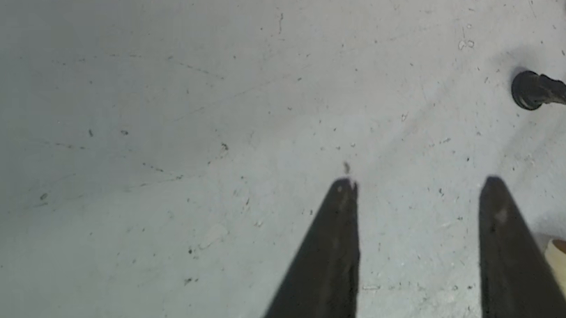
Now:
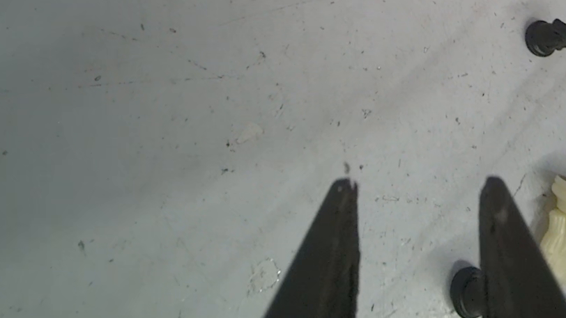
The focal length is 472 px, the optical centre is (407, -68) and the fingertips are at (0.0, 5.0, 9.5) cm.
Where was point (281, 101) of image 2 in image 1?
[247, 196]
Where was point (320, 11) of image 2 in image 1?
[287, 90]
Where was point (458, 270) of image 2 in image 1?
out of view
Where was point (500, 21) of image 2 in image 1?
[484, 75]
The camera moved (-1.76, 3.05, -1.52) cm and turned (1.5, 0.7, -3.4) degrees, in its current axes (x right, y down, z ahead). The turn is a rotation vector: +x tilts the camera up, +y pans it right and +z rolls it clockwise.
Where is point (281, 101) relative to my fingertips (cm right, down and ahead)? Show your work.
Same point in image 1: (247, 196)
Lens distortion: small
Corrected for the turn = (247, 196) rotated by (-1.5, -0.7, 3.4) degrees = (222, 203)
Parallax in y = 203 - 101 = 102 px
Pixels from centre = 203 - (-68) = 271 px
Depth = (focal length × move down - pixels from centre × move ahead) / parallax = (472 × 3.05 - 271 × (-1.52)) / 102 = (1439.6 - (-411.92)) / 102 = 1851.52 / 102 = 18.2 cm
Right of the camera ≈ -4.9 cm
Down from the camera ≈ 6.1 cm
Offset = (right, down, depth) - fingertips = (-4.9, 6.1, 18.2) - (0.0, 5.0, 9.5) = (-4.9, 1.1, 8.7) cm
Is that point where the fingertips would close? no
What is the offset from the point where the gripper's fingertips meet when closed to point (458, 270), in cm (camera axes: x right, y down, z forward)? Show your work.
Same point in image 1: out of view, so can't triangulate
Estimated depth ≈ 20.0 cm
Right of the camera ≈ 2.1 cm
Down from the camera ≈ 13.5 cm
Offset = (right, down, depth) - fingertips = (2.1, 13.5, 20.0) - (0.0, 5.0, 9.5) = (2.1, 8.5, 10.5) cm
Is that point where the fingertips would close? no
